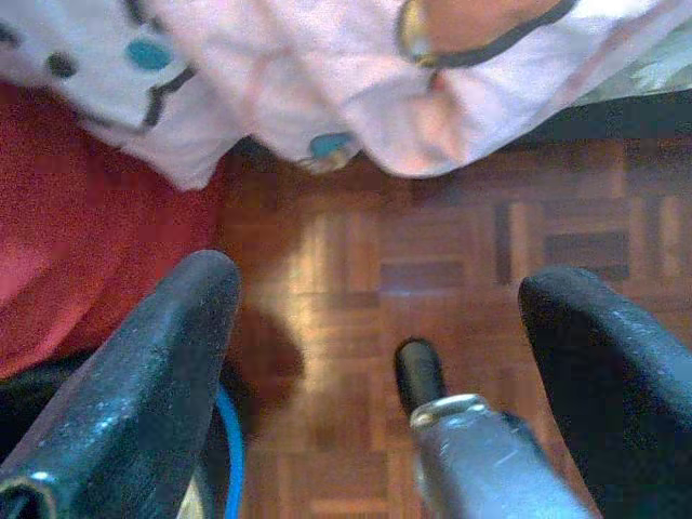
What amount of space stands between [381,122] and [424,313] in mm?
390

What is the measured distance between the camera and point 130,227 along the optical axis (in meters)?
0.44

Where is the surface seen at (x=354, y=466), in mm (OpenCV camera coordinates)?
(14, 320, 668)

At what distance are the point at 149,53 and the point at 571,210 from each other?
587mm

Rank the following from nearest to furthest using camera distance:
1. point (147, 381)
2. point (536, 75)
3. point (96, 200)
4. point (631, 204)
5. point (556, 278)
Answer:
point (147, 381)
point (556, 278)
point (536, 75)
point (96, 200)
point (631, 204)

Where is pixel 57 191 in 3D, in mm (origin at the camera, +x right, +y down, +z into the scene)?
(-238, -56, 359)

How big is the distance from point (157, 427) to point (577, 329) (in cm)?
7.2

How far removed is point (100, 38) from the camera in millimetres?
280

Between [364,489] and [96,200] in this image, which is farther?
[364,489]

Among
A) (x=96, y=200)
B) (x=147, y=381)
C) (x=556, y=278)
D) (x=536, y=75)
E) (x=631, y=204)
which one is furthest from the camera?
(x=631, y=204)

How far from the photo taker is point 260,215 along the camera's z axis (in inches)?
26.45

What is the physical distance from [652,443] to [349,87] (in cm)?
27.9

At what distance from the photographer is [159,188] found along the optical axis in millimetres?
463

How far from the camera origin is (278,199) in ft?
2.19

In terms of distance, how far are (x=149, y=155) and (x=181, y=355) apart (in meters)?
0.38

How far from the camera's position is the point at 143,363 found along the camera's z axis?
0.202 ft

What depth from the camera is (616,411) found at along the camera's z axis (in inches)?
2.65

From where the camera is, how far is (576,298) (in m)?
0.08

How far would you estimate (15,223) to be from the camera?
32.5 cm

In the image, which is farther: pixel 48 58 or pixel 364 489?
pixel 364 489

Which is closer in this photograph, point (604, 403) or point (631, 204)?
point (604, 403)

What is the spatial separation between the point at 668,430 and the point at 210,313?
0.245ft

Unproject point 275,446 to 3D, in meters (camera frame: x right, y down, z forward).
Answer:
(-0.110, 0.295, 0.685)
